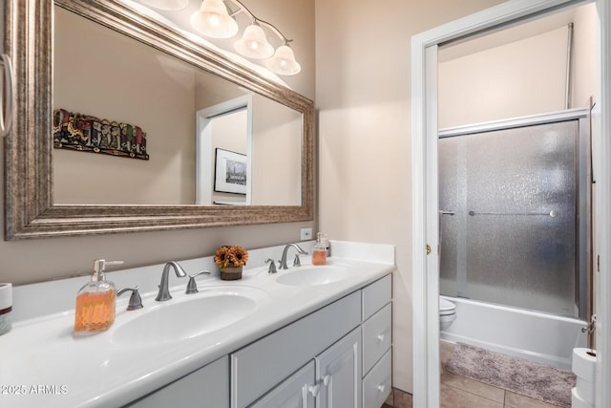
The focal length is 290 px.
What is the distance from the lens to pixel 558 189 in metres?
2.26

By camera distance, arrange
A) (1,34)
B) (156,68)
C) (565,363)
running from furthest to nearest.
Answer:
(565,363) > (156,68) > (1,34)

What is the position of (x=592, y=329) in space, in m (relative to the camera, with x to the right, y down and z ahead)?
(1.75, 0.76, 1.75)

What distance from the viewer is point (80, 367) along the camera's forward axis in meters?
0.56

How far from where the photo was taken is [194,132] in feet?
3.91

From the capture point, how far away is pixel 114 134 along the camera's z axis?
96 centimetres

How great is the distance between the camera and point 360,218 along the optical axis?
5.60 ft

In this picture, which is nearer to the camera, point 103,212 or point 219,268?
point 103,212

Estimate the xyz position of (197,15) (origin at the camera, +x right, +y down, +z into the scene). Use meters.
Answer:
(-0.43, -0.75, 1.15)

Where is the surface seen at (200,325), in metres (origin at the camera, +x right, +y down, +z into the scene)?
(-0.36, 0.41, 0.98)

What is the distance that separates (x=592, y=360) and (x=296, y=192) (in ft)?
5.31

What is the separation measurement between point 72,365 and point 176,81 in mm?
987

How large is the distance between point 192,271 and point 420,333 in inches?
46.2

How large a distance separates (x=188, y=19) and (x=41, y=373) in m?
1.24

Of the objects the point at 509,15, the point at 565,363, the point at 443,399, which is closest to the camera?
the point at 509,15

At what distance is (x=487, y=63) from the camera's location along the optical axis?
2.76 meters

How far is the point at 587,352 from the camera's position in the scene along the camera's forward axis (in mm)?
1389

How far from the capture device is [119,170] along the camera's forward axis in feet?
3.19

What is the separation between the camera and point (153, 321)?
2.86 ft

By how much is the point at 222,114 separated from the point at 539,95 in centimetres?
276

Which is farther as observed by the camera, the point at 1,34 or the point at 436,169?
the point at 436,169

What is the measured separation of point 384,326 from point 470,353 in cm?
128

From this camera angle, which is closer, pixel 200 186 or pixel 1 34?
pixel 1 34
